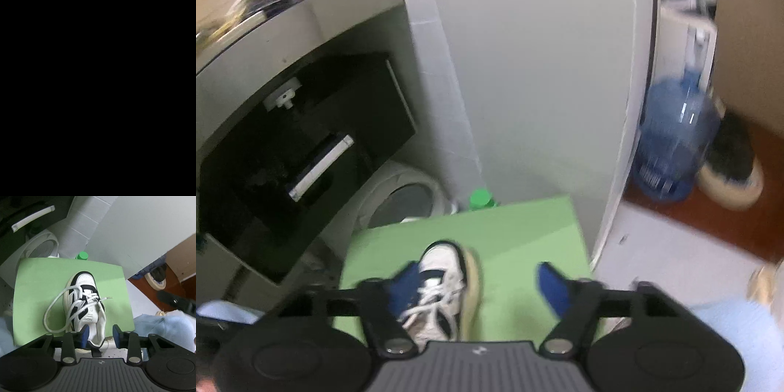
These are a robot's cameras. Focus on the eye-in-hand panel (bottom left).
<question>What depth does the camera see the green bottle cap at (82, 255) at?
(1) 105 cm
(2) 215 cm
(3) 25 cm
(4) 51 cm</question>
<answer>4</answer>
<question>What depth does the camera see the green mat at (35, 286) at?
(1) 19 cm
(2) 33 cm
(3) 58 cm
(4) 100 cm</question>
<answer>2</answer>
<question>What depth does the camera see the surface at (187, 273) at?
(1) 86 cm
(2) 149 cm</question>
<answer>2</answer>
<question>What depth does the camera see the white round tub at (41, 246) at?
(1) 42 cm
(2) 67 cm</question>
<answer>1</answer>
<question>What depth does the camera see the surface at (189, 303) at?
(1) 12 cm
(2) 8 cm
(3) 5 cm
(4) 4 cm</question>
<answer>1</answer>
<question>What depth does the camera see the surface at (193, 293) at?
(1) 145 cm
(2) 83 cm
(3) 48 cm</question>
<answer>1</answer>
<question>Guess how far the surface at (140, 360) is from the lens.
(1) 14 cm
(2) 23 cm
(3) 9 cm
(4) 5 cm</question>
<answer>4</answer>
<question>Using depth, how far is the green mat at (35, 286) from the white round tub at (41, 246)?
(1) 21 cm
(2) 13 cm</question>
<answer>1</answer>
